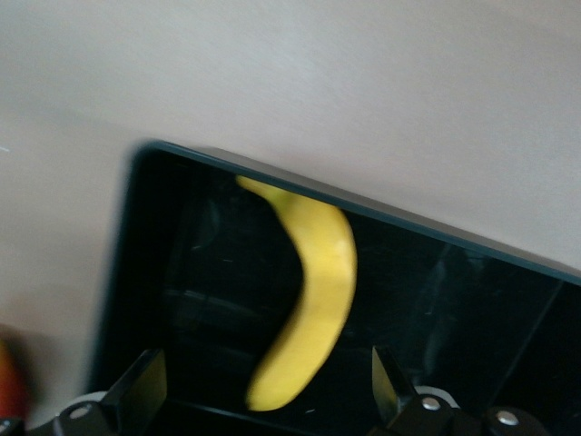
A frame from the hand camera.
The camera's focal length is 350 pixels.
Seen through the front of a slide of this image, which side holds the box at (182, 272), right or left?
a) right
b) left
Answer: b)
If I flick the box at (182, 272) sideways toward whichever left-or-right border of the image is closest, does it go right or left?
a) right
b) left
Answer: b)
